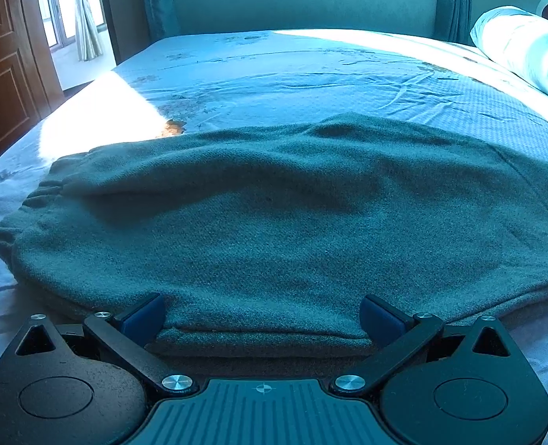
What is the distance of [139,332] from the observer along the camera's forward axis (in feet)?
0.333

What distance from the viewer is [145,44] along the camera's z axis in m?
1.336

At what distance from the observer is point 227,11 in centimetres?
129.1

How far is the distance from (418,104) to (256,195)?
1.045ft

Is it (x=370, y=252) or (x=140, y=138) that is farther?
(x=140, y=138)

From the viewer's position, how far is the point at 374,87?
415 mm

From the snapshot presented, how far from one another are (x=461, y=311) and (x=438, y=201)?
9.4 cm

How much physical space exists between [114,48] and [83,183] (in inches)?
71.73

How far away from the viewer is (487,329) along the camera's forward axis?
0.075m

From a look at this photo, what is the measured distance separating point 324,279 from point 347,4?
170.0 centimetres

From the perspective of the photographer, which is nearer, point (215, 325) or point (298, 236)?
point (215, 325)

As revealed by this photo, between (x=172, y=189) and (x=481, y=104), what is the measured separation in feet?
1.680

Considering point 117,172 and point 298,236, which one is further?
point 117,172

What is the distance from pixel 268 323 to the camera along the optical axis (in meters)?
0.126

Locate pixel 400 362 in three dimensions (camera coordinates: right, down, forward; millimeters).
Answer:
(34, 37, 68)

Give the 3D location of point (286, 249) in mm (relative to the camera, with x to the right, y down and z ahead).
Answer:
(7, 16, 176)

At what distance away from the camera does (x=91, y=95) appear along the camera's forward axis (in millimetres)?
531

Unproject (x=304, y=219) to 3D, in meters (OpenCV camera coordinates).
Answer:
(0.020, -0.002, 0.194)

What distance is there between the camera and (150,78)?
0.565 m

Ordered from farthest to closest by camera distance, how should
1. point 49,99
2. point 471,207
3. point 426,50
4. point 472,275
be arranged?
point 49,99, point 426,50, point 471,207, point 472,275

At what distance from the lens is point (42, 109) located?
5.094ft

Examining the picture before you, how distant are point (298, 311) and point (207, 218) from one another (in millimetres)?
94

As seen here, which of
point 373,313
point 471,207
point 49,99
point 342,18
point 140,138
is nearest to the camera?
point 373,313
